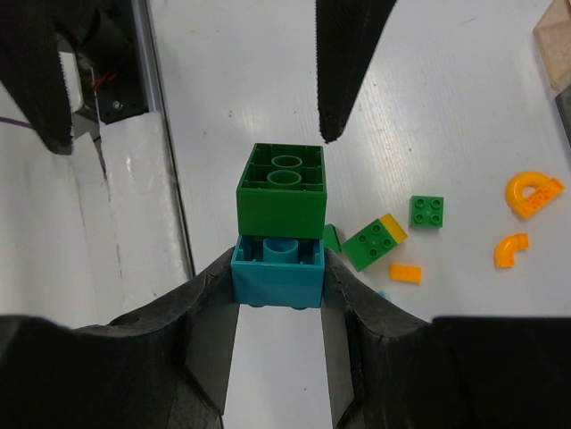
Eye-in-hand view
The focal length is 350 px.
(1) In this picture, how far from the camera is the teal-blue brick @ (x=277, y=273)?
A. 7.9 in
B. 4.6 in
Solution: B
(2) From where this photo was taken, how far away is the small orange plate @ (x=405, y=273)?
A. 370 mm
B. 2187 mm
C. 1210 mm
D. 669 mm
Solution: A
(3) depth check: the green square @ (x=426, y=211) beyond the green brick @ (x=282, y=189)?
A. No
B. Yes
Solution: B
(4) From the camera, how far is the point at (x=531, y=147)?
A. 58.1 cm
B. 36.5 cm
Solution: B
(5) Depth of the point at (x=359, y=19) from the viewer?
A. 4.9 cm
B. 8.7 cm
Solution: B
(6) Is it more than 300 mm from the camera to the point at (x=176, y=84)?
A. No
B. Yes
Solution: B
